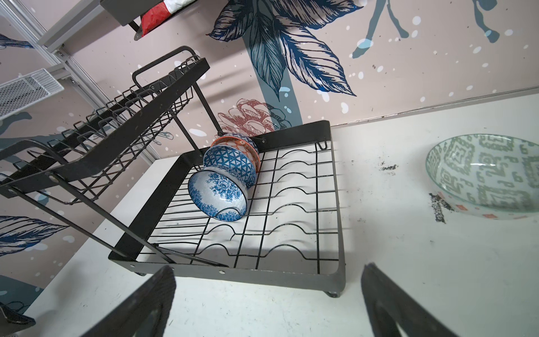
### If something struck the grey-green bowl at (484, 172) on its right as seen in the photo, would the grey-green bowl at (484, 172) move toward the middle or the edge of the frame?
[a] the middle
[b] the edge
a

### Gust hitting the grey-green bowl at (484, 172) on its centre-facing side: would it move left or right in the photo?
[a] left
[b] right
b

